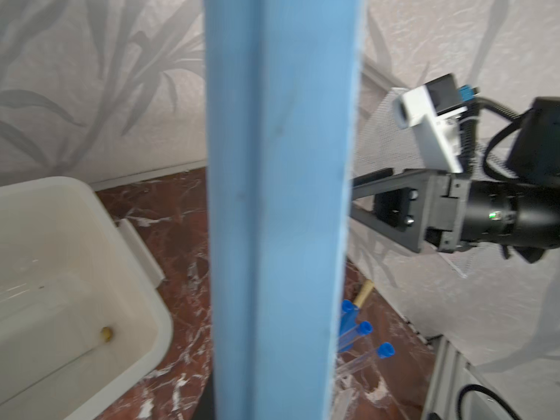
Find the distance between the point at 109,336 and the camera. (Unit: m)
0.343

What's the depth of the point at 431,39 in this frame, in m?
0.543

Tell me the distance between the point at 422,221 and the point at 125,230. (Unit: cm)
32.7

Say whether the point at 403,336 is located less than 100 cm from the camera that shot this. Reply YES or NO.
YES

